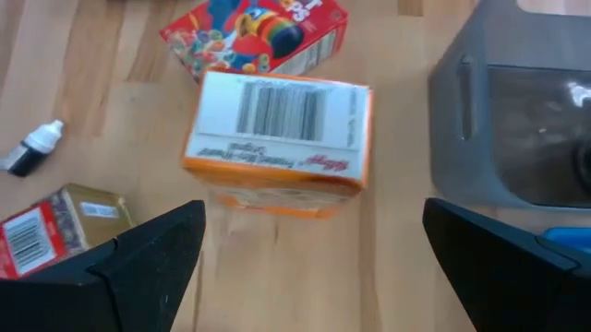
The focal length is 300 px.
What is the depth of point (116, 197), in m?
0.22
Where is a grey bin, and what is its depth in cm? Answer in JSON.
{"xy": [510, 107], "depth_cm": 24.9}
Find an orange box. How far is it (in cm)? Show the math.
Pixel: (278, 144)
Endpoints: (189, 132), (368, 155)
Size in pixels = √((368 − 189)² + (155 − 132)²) = 180 px
Actual size ≈ 6.7 cm
Depth = focal length × actual size / size in pixels = 300 × 6.7 / 180 = 11.2 cm
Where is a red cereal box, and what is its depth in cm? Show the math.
Pixel: (241, 36)
Endpoints: (167, 42), (344, 31)
Size in pixels = √((344 − 167)² + (42 − 31)²) = 177 px
Actual size ≈ 12.9 cm
Depth = focal length × actual size / size in pixels = 300 × 12.9 / 177 = 21.9 cm
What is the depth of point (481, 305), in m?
0.08
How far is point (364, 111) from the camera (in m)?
0.11
